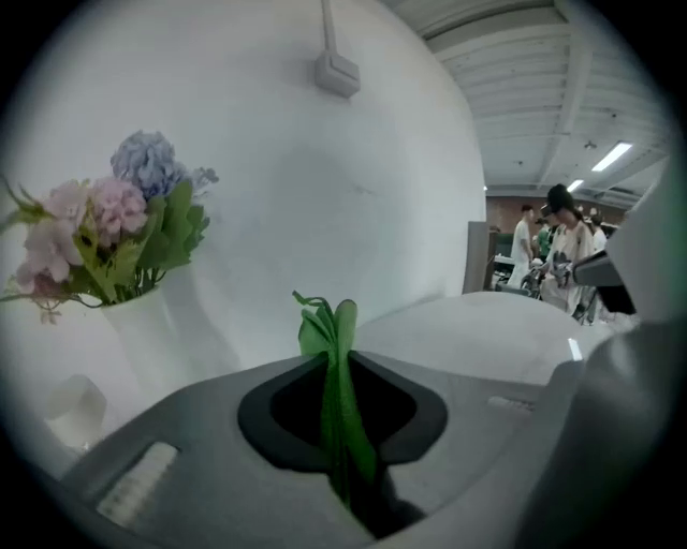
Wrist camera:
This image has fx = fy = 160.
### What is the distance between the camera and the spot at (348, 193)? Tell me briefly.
29.7cm, roughly.

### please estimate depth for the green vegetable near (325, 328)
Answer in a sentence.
It's about 11.0cm away.

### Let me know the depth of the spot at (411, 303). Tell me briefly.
Depth: 51.1cm.

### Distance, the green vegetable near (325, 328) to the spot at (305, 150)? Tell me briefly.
~27.7cm

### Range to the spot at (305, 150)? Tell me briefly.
23.2cm, roughly.

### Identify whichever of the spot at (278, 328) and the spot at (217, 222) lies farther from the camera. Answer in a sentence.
The spot at (278, 328) is more distant.

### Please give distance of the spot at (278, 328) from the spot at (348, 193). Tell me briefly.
Roughly 28.0cm in a straight line.

